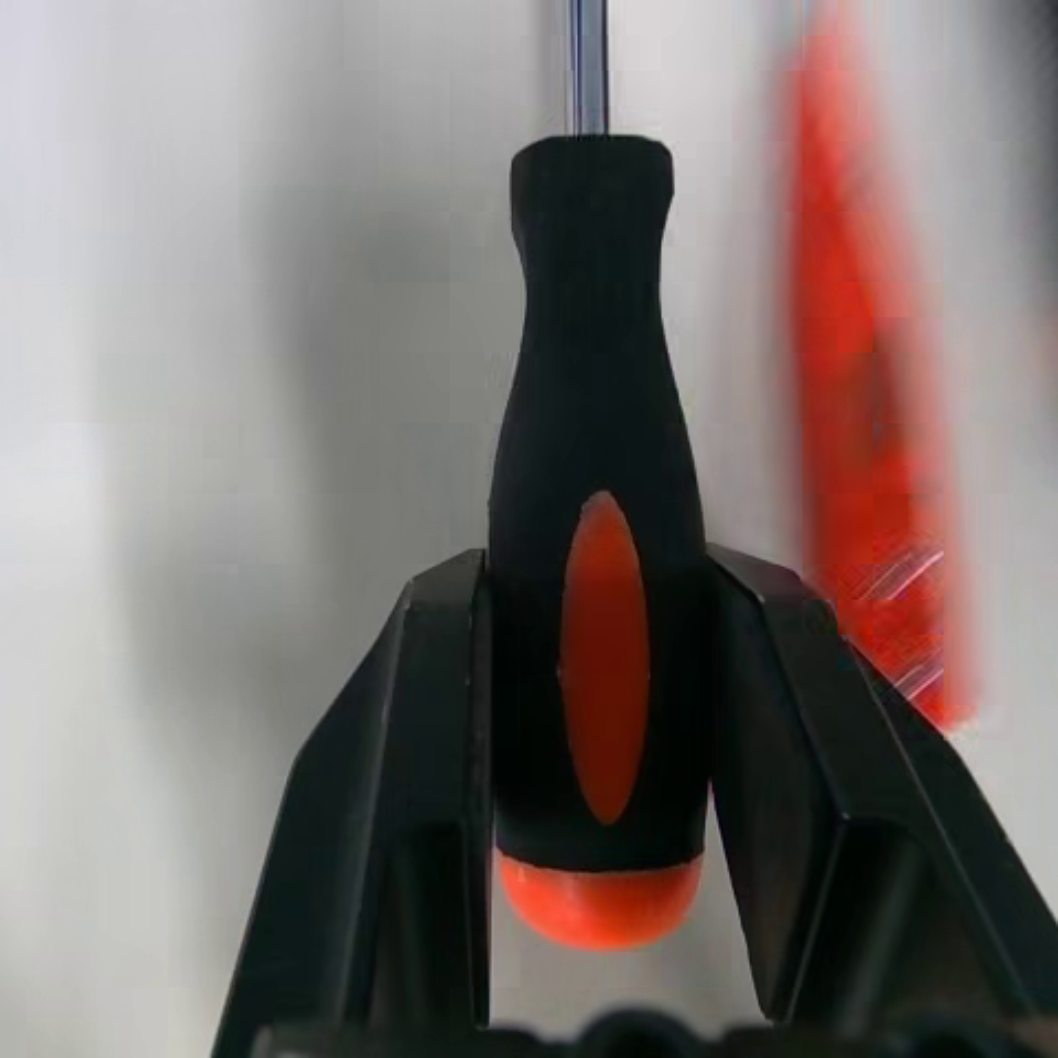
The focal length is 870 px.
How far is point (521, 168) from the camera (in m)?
0.099
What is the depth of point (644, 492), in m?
0.086
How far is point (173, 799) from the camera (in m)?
0.103
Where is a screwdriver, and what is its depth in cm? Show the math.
Pixel: (596, 508)
Endpoints: (492, 477), (695, 472)
Apparent size = √((695 - 492)² + (477 - 472)²) = 203 px
Actual size ≈ 2.1 cm
Distance from the camera = focal length · actual size / apparent size = 870 · 2.1 / 203 = 9.0 cm
